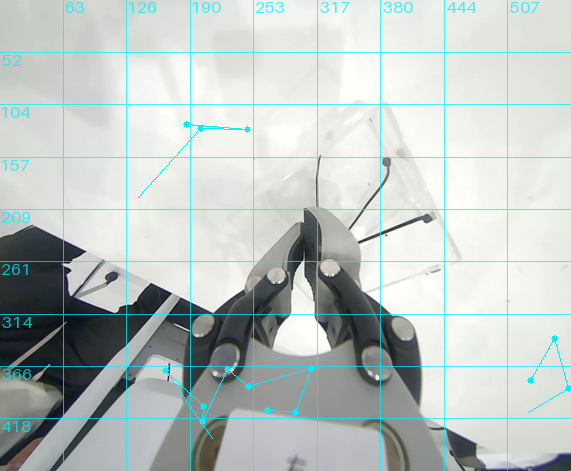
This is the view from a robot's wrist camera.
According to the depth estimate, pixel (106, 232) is 18.4 cm from the camera.
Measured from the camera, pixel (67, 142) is 14.1 cm away.
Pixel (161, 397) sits 30.0 cm from the camera.
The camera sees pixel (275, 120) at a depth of 11.8 cm.
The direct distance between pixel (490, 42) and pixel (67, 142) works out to 25.9 cm.
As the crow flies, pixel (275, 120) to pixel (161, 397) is 42.3 cm.
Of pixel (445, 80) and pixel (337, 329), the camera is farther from pixel (445, 80).
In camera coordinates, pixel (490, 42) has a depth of 9.1 cm.
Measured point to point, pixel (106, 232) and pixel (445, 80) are 27.9 cm apart.
